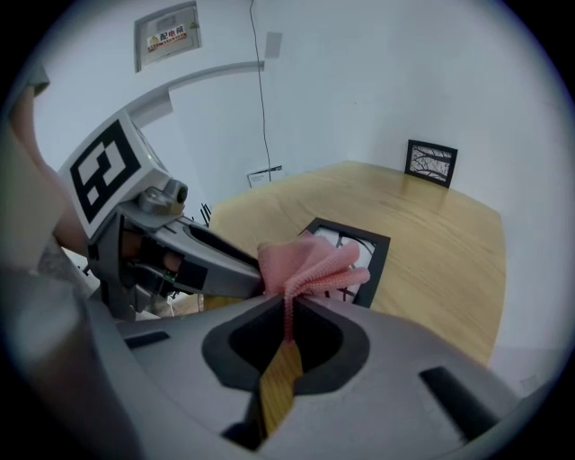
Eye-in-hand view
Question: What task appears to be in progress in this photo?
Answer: Wiping a framed picture with a cloth.

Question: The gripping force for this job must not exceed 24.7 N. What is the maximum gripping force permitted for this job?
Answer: The maximum permitted gripping force is 24.7 N.

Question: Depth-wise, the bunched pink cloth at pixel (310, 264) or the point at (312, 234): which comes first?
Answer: the bunched pink cloth at pixel (310, 264)

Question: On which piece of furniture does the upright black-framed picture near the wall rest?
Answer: The upright black-framed picture rests on the wooden table.

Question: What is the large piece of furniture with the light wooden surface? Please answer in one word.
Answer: Table

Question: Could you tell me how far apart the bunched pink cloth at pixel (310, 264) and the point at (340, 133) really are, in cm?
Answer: 65.2 cm

